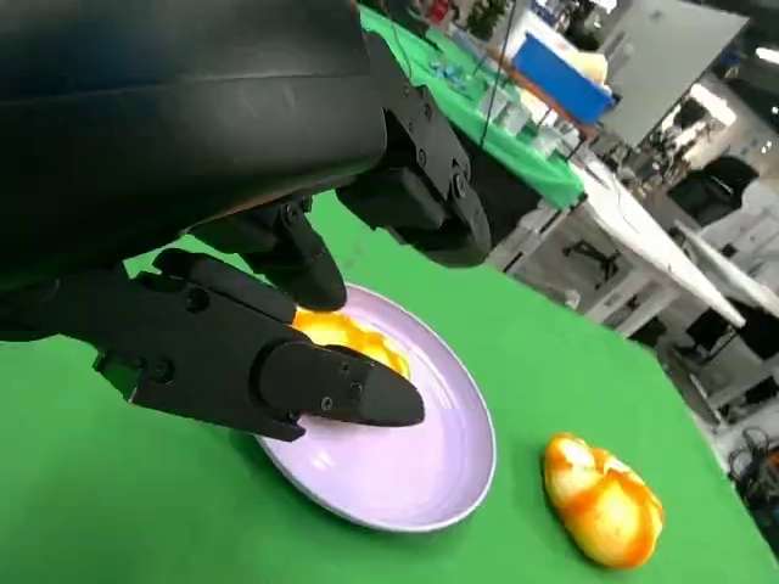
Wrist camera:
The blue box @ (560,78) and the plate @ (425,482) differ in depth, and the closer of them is the plate.
